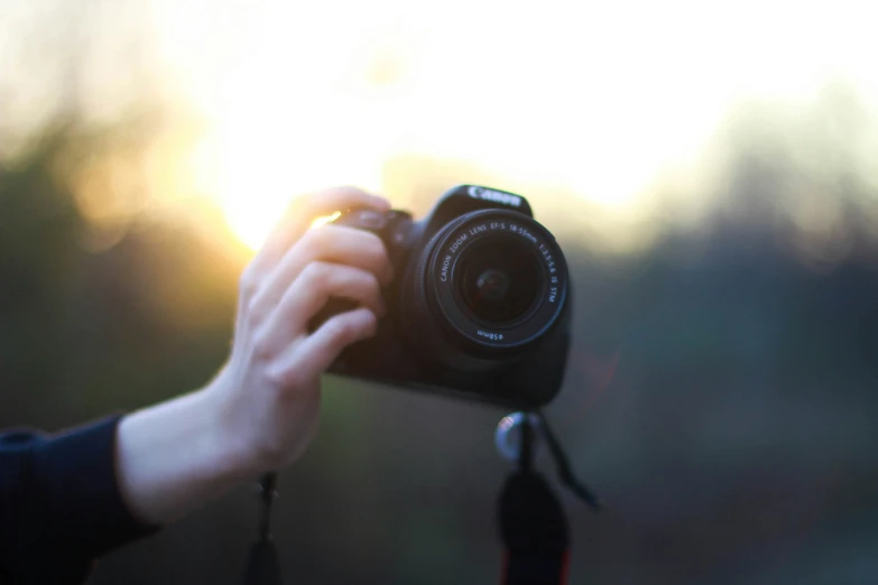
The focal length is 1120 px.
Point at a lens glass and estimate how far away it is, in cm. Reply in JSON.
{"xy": [499, 280], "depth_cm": 52.5}
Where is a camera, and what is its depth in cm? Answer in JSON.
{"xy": [467, 302], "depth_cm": 51.9}
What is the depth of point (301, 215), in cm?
53.6
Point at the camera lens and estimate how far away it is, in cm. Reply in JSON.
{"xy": [488, 285], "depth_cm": 52.5}
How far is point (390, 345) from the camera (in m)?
0.541
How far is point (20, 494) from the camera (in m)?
0.495
